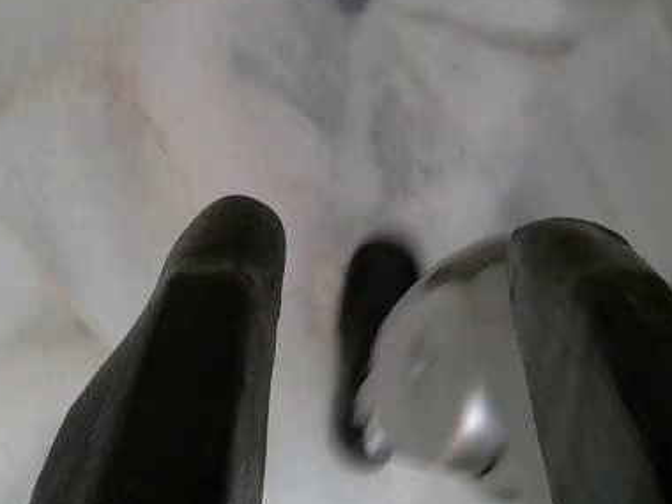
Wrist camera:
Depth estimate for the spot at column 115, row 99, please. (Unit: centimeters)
62.2 centimeters
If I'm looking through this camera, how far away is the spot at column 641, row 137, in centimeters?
64.6 centimeters
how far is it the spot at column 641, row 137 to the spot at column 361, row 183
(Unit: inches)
10.2 inches
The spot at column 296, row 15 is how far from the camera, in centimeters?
62.0 centimeters
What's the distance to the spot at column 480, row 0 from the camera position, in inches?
24.7 inches
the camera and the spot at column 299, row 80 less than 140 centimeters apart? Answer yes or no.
yes
